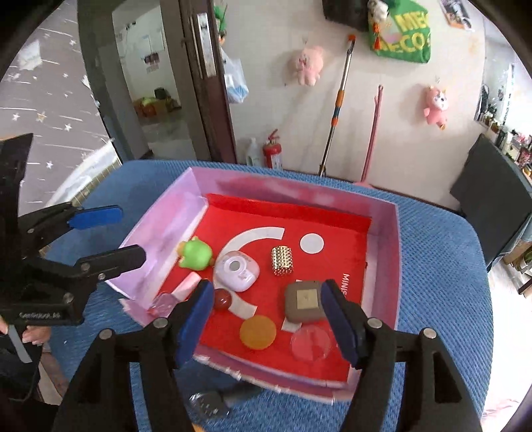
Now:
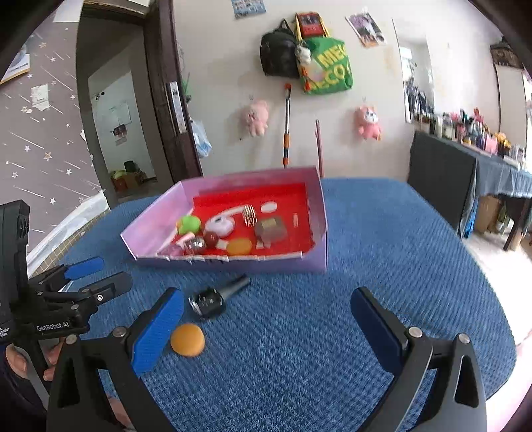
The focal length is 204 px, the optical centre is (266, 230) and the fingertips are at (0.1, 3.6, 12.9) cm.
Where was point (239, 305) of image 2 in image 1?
[246, 409]
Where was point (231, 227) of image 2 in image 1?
[252, 280]
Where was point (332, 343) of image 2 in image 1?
out of view
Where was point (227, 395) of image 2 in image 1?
out of view
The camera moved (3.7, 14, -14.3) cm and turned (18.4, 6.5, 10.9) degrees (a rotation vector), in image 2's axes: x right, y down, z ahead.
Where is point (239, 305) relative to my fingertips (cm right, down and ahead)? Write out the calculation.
Match in image 1: (246, 409)
Lens distortion: too large to triangulate
Depth ≈ 22.5 cm
Right of the camera ≈ -3.1 cm
Down from the camera ≈ 8.7 cm
From the fingertips = (right, down, depth) - fingertips = (-3.1, 8.7, 22.5) - (0.1, 3.6, 12.9) = (-3.2, 5.1, 9.6) cm
Would the fingertips close on that exact spot? no
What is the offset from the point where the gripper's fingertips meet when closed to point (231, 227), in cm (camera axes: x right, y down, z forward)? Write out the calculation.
Match in image 1: (252, 280)
Lens distortion: small
With the camera's turn undone = (252, 280) rotated by (-18.4, -6.5, -10.9) degrees = (243, 364)
Disparity in y = 364 - 227 = 137 px
Pixels from centre = 364 - 230 = 134 px
Depth = (focal length * move down - pixels from centre * move ahead) / disparity = (204 * 14 - 134 * (-14.3)) / 137 = (2856 - (-1916.2)) / 137 = 4772.2 / 137 = 34.8 cm
Right of the camera = (x - centre x) * depth / focal length = (231 - 266) * 34.8 / 204 = -6.0 cm
Down from the camera = (y - centre y) * depth / focal length = (227 - 230) * 34.8 / 204 = -0.5 cm
From the fingertips = (right, down, depth) - fingertips = (-6.0, -0.5, 34.8) - (0.1, 3.6, 12.9) = (-6.1, -4.1, 21.9) cm
Would the fingertips close on that exact spot? no
